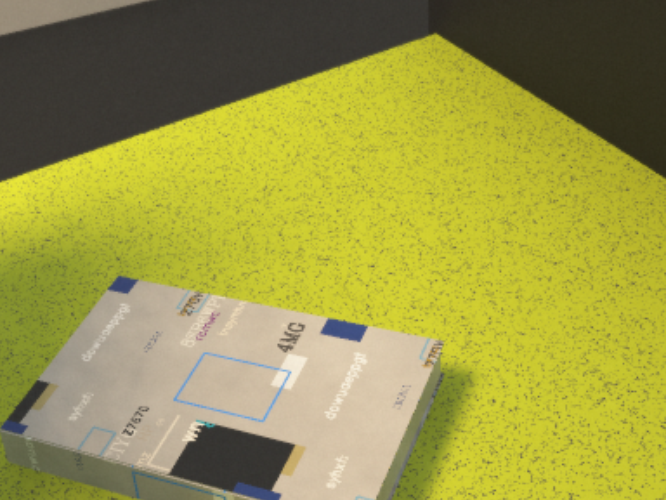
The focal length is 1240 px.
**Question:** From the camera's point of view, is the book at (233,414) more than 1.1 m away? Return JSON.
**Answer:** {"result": false}

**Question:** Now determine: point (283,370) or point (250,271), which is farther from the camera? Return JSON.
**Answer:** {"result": "point (250,271)"}

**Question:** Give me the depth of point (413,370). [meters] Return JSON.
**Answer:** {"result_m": 0.761}

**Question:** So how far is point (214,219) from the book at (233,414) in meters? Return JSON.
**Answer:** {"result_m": 0.243}

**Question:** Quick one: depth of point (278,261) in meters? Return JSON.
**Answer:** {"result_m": 0.900}

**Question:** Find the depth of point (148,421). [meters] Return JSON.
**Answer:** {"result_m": 0.735}

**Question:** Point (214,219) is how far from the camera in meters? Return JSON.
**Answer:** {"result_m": 0.946}

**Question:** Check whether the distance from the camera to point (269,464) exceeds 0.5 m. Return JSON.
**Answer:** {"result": true}

